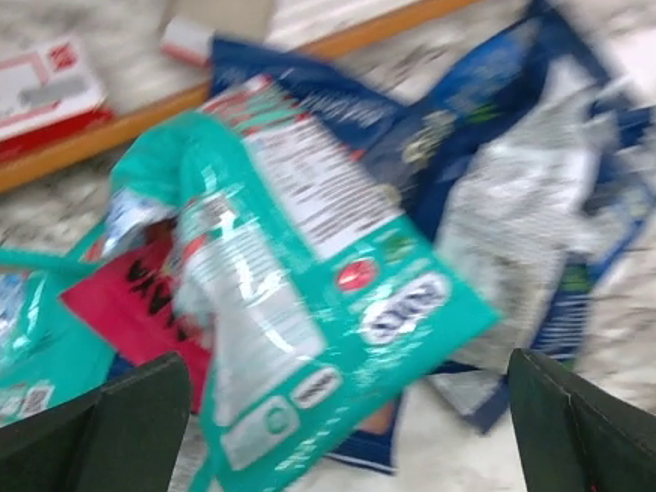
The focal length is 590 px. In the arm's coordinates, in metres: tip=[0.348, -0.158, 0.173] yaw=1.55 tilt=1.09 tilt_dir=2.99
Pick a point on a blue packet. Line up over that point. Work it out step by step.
Blue packet: at (556, 198)
Going straight down, the gripper lands at: (305, 378)
Gap right in the image: about 0.107 m
Gap up in the image: about 0.078 m
Image right, in the arm's axes = (cos(yaw), sin(yaw)) = (cos(1.55), sin(1.55)) = (0.021, 1.000)
Image up, in the arm's axes = (-sin(yaw), cos(yaw)) = (-1.000, 0.021)
Move = gap right * image right + gap up * image up = 0.107 * (0.021, 1.000) + 0.078 * (-1.000, 0.021) = (-0.076, 0.109) m
Target = tip + move = (0.348, -0.158) + (-0.076, 0.109) = (0.272, -0.049) m
Length of the move = sqrt((-0.076)^2 + 0.109^2) = 0.133 m
Lined up to begin with (within 0.02 m)? 0.133 >= 0.02, so no
